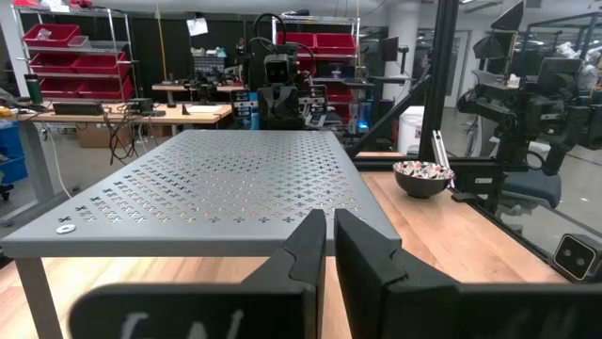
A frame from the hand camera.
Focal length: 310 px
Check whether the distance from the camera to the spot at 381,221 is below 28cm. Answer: Yes
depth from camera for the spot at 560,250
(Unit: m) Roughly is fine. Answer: 0.39
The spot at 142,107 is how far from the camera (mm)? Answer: 2003
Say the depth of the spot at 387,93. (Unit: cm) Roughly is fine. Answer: 392
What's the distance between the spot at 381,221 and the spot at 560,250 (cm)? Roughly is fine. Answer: 35
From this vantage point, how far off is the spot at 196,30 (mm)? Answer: 4451
